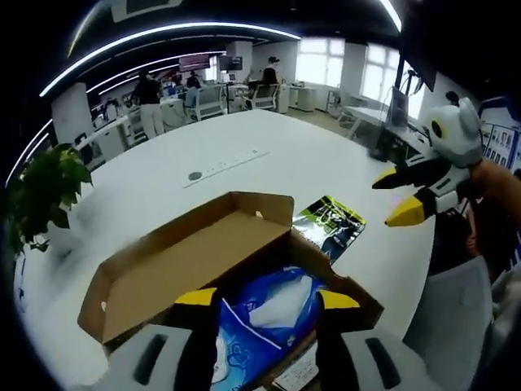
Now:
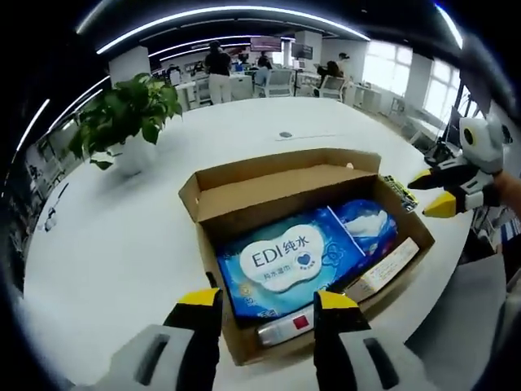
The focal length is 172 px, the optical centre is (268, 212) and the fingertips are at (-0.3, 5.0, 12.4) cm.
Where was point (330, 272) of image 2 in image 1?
[238, 374]
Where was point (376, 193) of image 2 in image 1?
[294, 252]
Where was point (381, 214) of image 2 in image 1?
[303, 283]
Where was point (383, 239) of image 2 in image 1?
[305, 324]
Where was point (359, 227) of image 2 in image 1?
[270, 316]
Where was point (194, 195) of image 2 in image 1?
[99, 299]
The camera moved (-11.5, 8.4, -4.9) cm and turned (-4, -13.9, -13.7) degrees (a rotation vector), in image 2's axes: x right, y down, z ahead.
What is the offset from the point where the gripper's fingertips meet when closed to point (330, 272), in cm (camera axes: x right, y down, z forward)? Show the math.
In image 1: (238, 374)
Lens distortion: too large to triangulate
Depth ≈ 19.1 cm
Right of the camera ≈ 7.5 cm
Down from the camera ≈ 7.4 cm
From the fingertips = (right, down, depth) - fingertips = (7.5, 7.4, 19.1) - (-0.3, 5.0, 12.4) = (7.8, 2.4, 6.7) cm
Would closing now pinch that exact spot? no
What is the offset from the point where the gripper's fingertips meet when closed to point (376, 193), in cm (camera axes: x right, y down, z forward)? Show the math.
In image 1: (294, 252)
Lens distortion: too large to triangulate
Depth ≈ 25.7 cm
Right of the camera ≈ 18.9 cm
Down from the camera ≈ -3.3 cm
From the fingertips = (right, down, depth) - fingertips = (18.9, -3.3, 25.7) - (-0.3, 5.0, 12.4) = (19.2, -8.3, 13.3) cm
Would closing now pinch that exact spot? no
